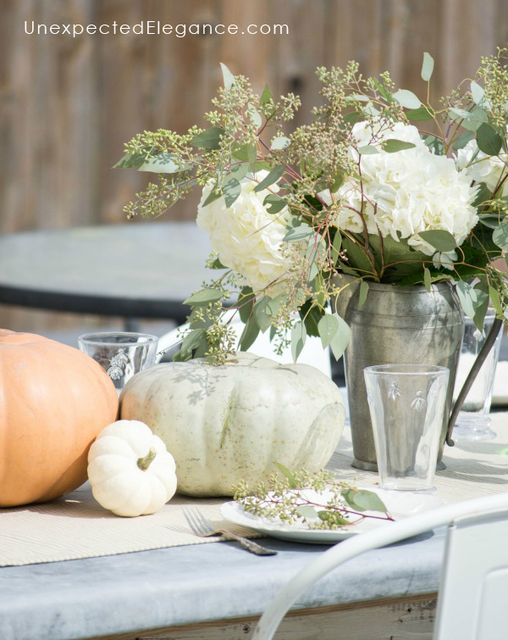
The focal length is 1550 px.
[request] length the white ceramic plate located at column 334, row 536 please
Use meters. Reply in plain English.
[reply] A ruler laid along the white ceramic plate located at column 334, row 536 would read about 0.199 meters.
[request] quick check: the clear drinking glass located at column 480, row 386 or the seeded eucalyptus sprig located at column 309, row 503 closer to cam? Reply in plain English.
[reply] Of the clear drinking glass located at column 480, row 386 and the seeded eucalyptus sprig located at column 309, row 503, the lower depth value goes to the seeded eucalyptus sprig.
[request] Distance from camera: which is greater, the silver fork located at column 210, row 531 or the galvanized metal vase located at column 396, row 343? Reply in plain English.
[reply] Of the silver fork located at column 210, row 531 and the galvanized metal vase located at column 396, row 343, the camera is farther from the galvanized metal vase.
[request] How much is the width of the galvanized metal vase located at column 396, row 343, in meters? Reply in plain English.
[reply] From the image, the width of the galvanized metal vase located at column 396, row 343 is estimated at 0.139 meters.
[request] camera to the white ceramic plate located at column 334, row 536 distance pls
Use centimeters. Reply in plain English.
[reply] The white ceramic plate located at column 334, row 536 lies at roughly 136.9 centimeters from the camera.
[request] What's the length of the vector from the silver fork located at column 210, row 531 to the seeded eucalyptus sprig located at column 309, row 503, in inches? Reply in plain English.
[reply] The segment joining the silver fork located at column 210, row 531 and the seeded eucalyptus sprig located at column 309, row 503 has a length of 3.8 inches.
